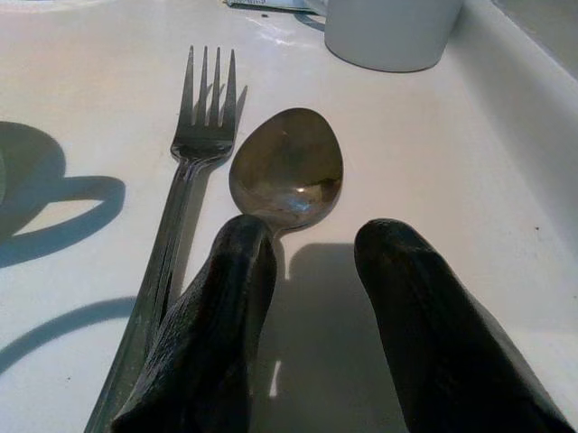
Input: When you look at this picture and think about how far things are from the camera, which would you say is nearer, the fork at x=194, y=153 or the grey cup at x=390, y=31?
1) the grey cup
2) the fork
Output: 2)
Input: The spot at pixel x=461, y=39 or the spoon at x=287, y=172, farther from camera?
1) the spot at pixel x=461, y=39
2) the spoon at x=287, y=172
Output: 1)
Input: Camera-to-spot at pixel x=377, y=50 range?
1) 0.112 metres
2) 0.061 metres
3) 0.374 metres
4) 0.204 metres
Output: 4)
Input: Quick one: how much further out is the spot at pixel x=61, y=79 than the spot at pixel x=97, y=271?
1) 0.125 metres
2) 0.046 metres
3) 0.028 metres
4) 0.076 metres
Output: 4)
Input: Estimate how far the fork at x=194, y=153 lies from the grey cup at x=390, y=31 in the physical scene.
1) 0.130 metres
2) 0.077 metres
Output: 1)
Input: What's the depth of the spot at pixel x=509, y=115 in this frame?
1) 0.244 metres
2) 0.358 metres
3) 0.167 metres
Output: 3)
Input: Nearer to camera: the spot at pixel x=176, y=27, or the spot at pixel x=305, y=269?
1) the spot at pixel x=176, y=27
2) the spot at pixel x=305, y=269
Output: 2)
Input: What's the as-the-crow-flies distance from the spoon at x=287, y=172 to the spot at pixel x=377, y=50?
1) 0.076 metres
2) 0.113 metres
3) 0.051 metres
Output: 2)
